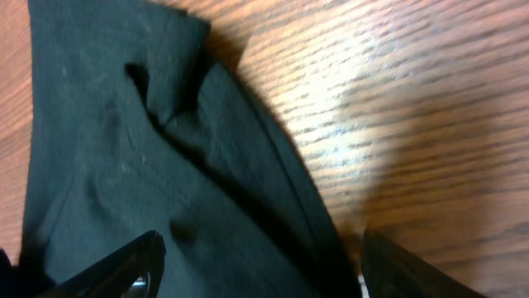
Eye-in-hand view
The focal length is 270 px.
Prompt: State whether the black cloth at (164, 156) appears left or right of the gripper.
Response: left

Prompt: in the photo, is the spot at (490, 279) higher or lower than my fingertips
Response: lower

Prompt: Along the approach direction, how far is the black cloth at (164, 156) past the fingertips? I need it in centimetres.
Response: 3.5

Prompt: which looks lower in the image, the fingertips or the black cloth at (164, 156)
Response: the fingertips

